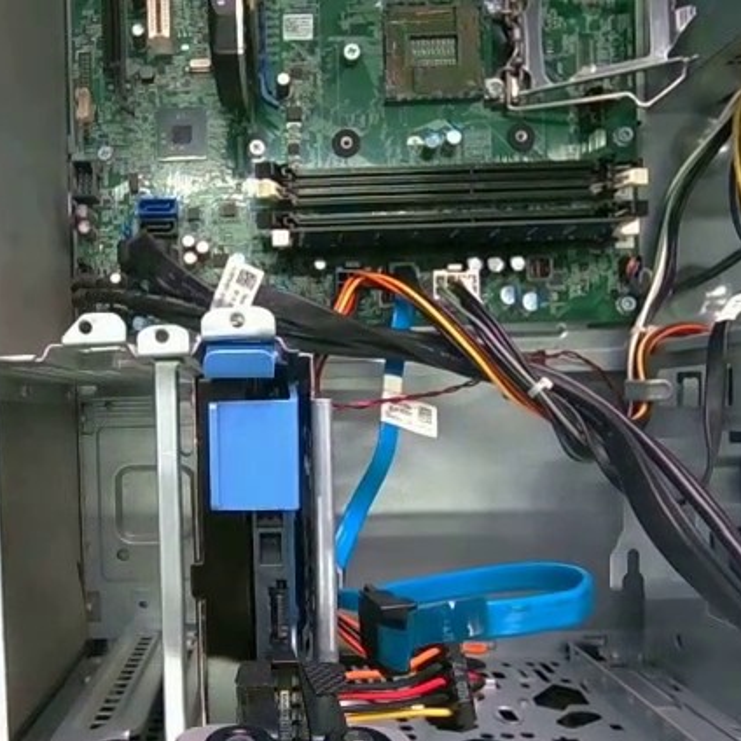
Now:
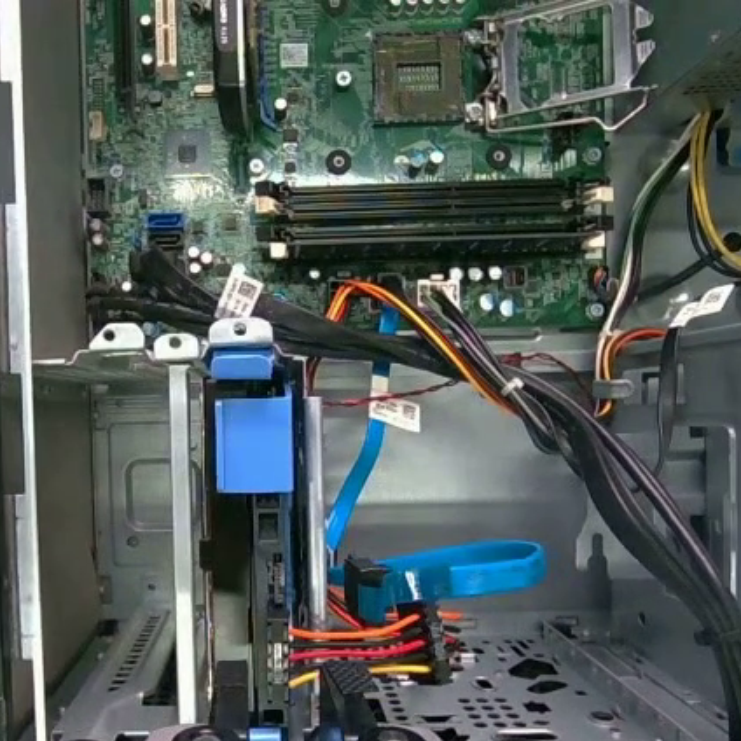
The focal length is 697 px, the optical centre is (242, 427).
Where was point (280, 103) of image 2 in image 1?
[283, 79]
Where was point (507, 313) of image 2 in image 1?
[530, 307]
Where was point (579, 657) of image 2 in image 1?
[611, 684]
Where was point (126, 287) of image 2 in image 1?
[115, 279]
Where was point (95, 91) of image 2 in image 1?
[81, 67]
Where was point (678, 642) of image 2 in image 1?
[720, 666]
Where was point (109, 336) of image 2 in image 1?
[85, 328]
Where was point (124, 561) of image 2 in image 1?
[114, 576]
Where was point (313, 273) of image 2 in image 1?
[319, 264]
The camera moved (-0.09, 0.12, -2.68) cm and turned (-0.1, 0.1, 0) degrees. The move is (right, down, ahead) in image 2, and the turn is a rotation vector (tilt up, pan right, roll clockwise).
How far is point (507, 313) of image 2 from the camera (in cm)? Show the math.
In image 1: (530, 307)
Lens distortion: small
Corrected for the turn = (530, 307) rotated by (0.1, -0.1, 0) degrees = (529, 306)
Shift in x = 529 - 507 = 22 px
Pixels from centre = 529 - 242 = 287 px
Depth = (focal length * move right - pixels from centre * move ahead) / shift = (697 * (-0.09) - 287 * (-2.68)) / 22 = (-62.73 - (-769.16)) / 22 = 706.43 / 22 = 32.1 cm
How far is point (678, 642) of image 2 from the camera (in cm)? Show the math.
In image 1: (720, 666)
Lens distortion: too large to triangulate
Estimated depth ≈ 27.8 cm
